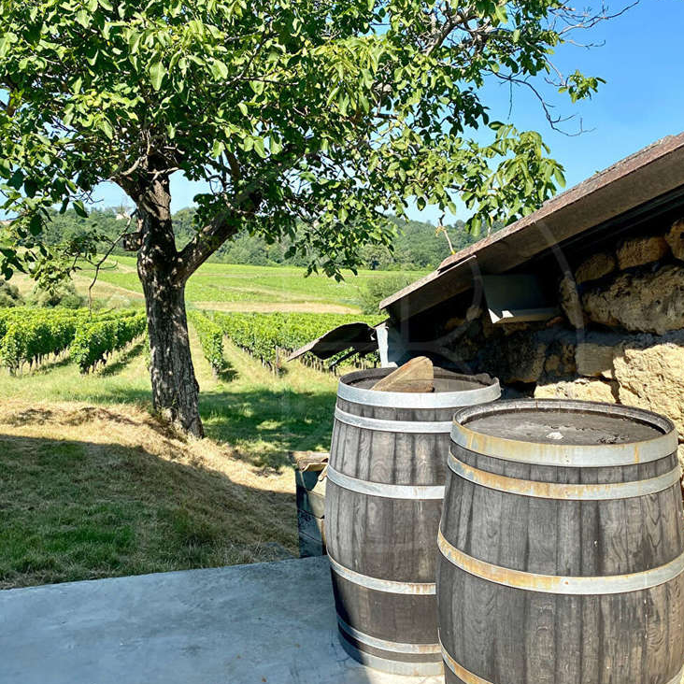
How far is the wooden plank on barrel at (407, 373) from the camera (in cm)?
263.9
